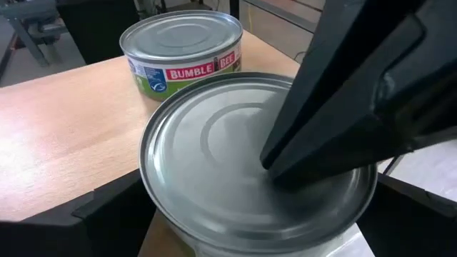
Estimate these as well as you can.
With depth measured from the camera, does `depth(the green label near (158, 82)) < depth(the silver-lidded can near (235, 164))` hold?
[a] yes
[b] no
[b] no

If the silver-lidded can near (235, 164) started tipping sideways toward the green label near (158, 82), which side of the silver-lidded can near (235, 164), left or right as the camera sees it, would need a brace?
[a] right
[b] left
[b] left

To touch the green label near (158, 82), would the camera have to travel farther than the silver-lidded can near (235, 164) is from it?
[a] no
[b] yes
[b] yes

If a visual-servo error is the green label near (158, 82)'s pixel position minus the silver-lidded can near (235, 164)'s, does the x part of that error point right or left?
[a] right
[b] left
[b] left

